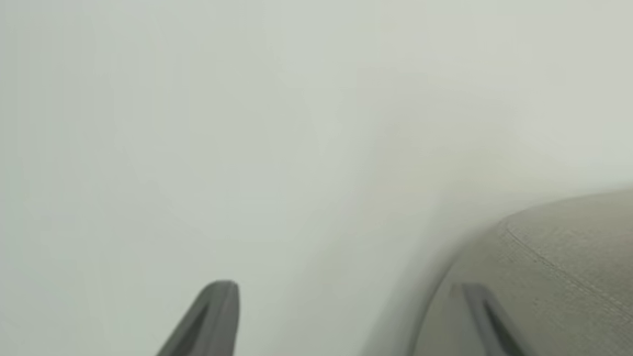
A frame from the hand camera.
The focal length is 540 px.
front-most of the surface at x=390, y=269, the white wall @ x=92, y=60 ... the white wall @ x=92, y=60
the surface at x=454, y=49 depth value ... 50.0 cm
depth of the surface at x=257, y=211 ... 48.0 cm
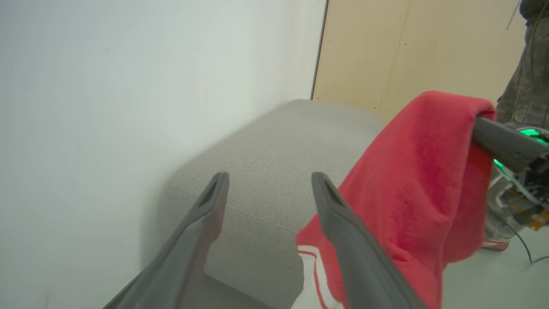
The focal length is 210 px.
front-most of the tan panel @ x=407, y=51, the surface at x=261, y=175 ... the surface at x=261, y=175
the surface at x=142, y=87 depth value ... 45.8 cm
depth of the surface at x=262, y=237 ... 42.1 cm
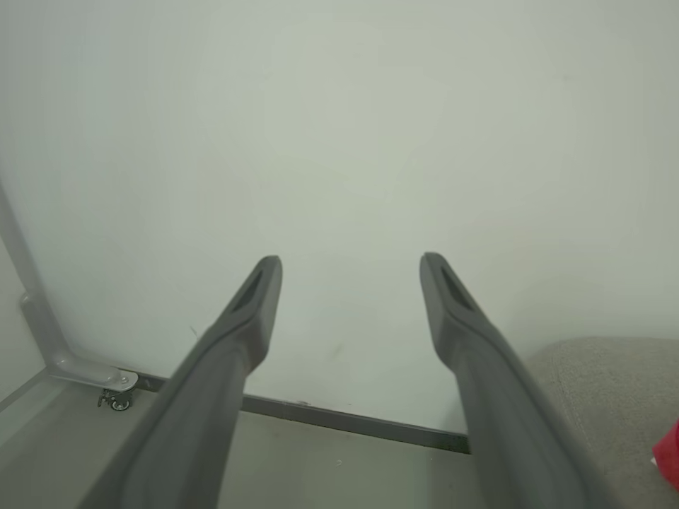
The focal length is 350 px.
front-most of the grey seat @ x=607, y=396, the white wall @ x=340, y=127 ... the grey seat
the dark baseboard @ x=361, y=422 depth value ... 66.4 cm
depth of the surface at x=209, y=203 ... 51.7 cm
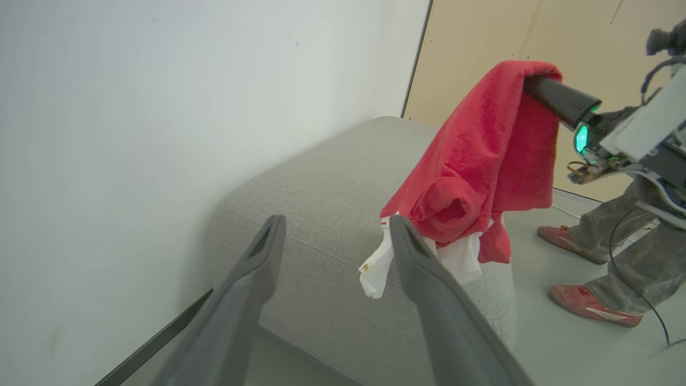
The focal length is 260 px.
front-most of the surface at x=106, y=210, the beige panel @ x=482, y=37 ... the surface at x=106, y=210
the surface at x=412, y=328 depth value ... 36.9 cm
depth of the surface at x=470, y=32 ... 144.9 cm
